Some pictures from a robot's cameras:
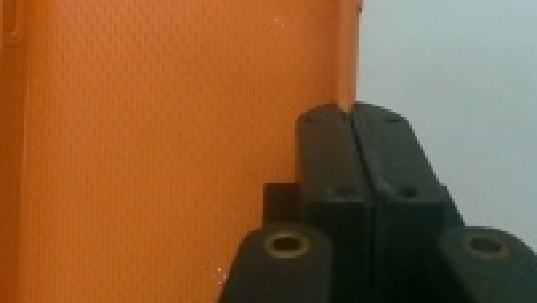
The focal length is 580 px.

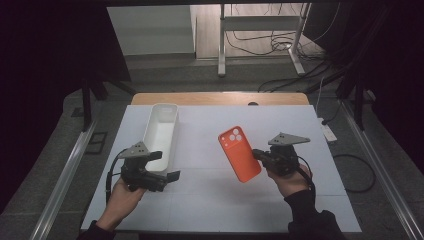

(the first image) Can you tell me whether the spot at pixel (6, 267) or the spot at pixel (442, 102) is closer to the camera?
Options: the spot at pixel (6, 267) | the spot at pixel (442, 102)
the spot at pixel (6, 267)
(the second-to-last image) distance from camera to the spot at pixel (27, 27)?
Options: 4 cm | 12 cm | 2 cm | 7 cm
12 cm
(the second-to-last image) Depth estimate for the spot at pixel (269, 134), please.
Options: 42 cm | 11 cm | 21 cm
11 cm
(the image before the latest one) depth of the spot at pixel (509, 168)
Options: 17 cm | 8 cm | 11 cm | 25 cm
25 cm
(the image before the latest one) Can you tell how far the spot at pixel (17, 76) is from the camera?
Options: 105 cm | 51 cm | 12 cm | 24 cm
12 cm
